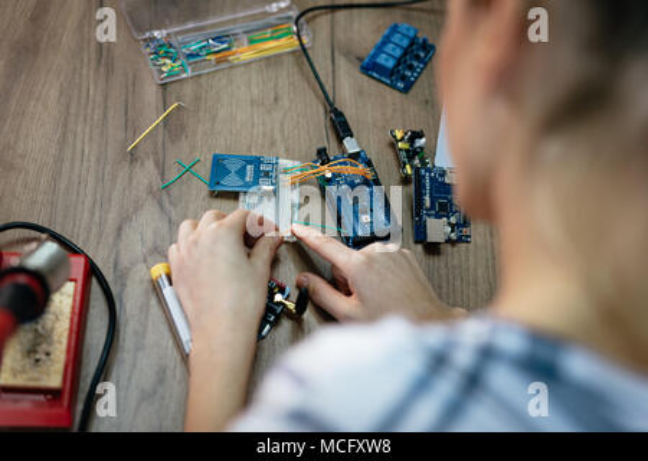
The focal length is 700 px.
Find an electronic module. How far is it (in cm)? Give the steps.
Location: (356, 199)
Edges: (324, 149), (373, 242)
Apparent size = √((373 - 324)² + (242 - 149)²) = 105 px
Actual size ≈ 9.0 cm
Distance = focal length × actual size / apparent size = 700 × 9.0 / 105 = 60.0 cm
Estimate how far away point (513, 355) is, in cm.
35.8
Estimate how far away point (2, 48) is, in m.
0.621
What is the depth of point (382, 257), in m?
0.564
